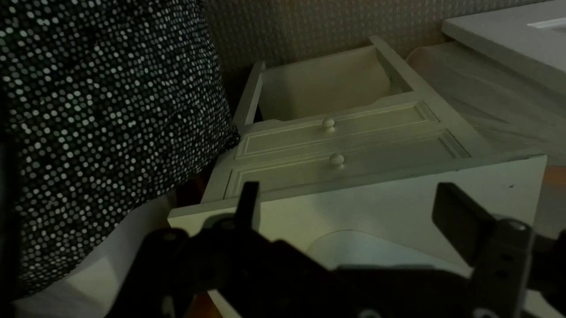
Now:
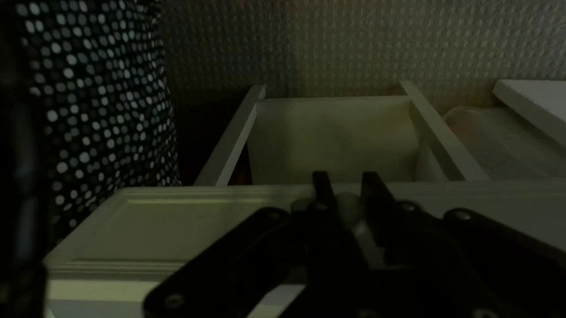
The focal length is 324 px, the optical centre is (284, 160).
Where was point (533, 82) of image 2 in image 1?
[470, 16]
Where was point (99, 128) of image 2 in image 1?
[192, 65]
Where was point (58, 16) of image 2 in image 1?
[172, 13]
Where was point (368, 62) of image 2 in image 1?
[340, 26]
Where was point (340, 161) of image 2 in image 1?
[333, 107]
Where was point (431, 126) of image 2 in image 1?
[389, 60]
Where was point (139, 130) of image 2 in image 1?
[207, 68]
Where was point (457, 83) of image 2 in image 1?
[413, 29]
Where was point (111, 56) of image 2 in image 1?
[191, 30]
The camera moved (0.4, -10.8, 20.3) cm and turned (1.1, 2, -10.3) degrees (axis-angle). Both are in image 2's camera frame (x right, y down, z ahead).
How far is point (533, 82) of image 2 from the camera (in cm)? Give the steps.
Match in image 1: (470, 16)
Lens distortion: small
With the camera's turn undone = (470, 16) rotated by (-1.1, -2, 10.3) degrees = (475, 60)
Disparity in x = 475 − 533 = -58 px
Pixels from centre = 475 − 284 = 191 px
Depth = (focal length × move right − pixels from centre × move ahead) / disparity = (324 × 0.4 − 191 × 20.3) / (-58) = (129.6 − 3877.3) / (-58) = -3747.7 / (-58) = 64.6 cm
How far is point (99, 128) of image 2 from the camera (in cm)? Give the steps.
Match in image 1: (192, 65)
Lens distortion: small
With the camera's turn undone = (192, 65) rotated by (-1.1, -2, 10.3) degrees = (198, 55)
Disparity in x = 198 − 99 = 99 px
Pixels from centre = 198 − 284 = -86 px
Depth = (focal length × move right − pixels from centre × move ahead) / disparity = (324 × 0.4 − (-86) × 20.3) / 99 = (129.6 − (-1745.8)) / 99 = 1875.4 / 99 = 18.9 cm
